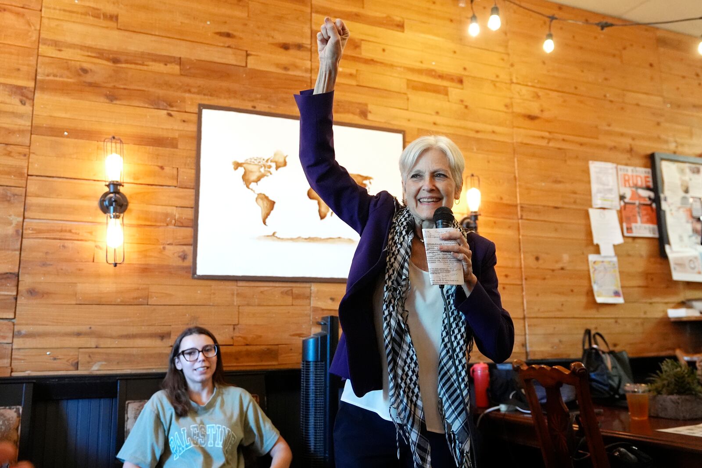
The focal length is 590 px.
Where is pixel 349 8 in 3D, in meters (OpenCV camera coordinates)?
(-0.01, -1.40, 3.68)

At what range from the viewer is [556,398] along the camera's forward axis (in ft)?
6.93

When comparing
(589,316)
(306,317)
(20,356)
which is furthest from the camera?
(589,316)

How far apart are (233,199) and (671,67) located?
3.67m

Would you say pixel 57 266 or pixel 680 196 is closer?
pixel 57 266

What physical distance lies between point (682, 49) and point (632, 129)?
0.94 metres

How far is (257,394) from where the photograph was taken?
9.74 ft

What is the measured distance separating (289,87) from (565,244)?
7.02 feet

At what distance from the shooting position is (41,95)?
2.96 meters

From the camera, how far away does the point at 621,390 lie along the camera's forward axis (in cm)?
311

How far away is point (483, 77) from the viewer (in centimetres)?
400

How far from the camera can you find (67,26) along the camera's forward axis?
3.06m

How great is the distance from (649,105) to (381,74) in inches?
88.6

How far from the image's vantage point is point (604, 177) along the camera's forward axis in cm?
426

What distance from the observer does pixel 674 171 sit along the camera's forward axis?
446cm

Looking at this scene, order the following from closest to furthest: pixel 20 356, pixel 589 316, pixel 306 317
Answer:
pixel 20 356
pixel 306 317
pixel 589 316

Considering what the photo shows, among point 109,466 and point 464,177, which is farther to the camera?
point 464,177

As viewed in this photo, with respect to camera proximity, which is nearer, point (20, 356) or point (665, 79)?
point (20, 356)

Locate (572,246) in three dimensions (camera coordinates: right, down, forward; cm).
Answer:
(153, 8, 408)

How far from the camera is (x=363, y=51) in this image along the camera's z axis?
145 inches

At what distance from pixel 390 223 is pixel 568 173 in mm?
3074

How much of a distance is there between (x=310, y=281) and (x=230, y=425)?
1.00m

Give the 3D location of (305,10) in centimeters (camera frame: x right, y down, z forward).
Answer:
(-27, -134, 355)
